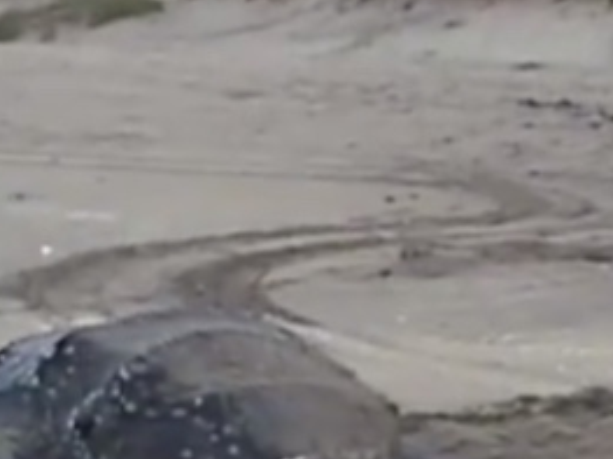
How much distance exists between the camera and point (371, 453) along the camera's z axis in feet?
14.0

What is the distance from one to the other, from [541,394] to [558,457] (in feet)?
2.89

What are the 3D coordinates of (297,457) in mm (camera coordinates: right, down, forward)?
(-17, 424, 4069)

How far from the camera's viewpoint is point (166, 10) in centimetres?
2544

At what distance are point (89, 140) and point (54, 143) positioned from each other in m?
0.22

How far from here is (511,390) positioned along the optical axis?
18.8 feet

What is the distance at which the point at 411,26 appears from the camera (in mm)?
22297

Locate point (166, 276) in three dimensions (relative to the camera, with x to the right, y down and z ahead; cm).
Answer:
(-52, 17, 815)

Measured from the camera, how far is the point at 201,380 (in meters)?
4.16

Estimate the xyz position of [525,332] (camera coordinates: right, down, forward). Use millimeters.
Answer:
(673, 315, 6731)

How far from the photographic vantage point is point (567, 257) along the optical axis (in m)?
8.29

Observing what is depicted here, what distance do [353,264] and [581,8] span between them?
13.0 m

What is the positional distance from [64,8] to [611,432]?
2186 cm

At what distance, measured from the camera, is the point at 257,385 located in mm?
4211

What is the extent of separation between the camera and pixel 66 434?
405 cm

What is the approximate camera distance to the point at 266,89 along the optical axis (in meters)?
16.3
